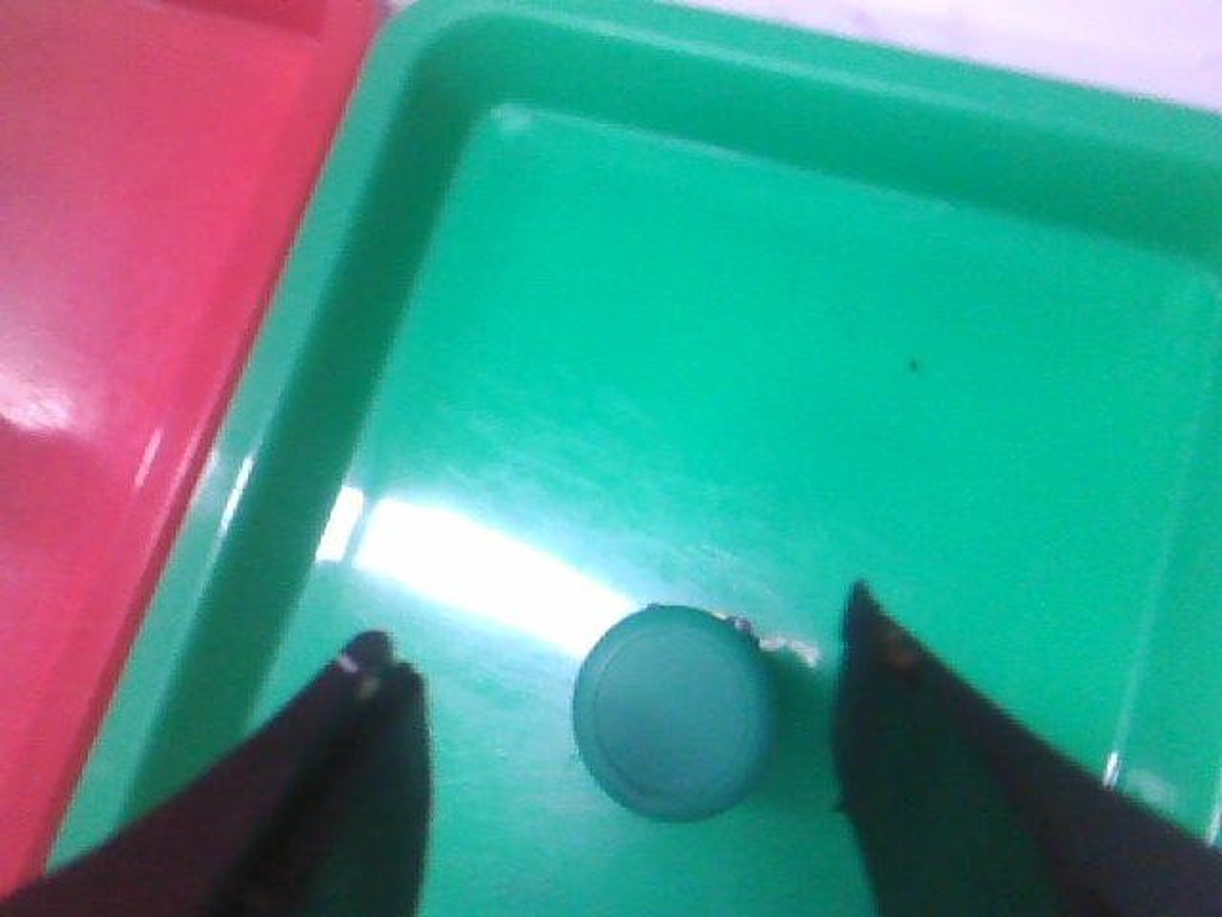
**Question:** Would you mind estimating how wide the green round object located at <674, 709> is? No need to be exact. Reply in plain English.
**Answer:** Width-wise, the green round object located at <674, 709> comes in at 4 cm.

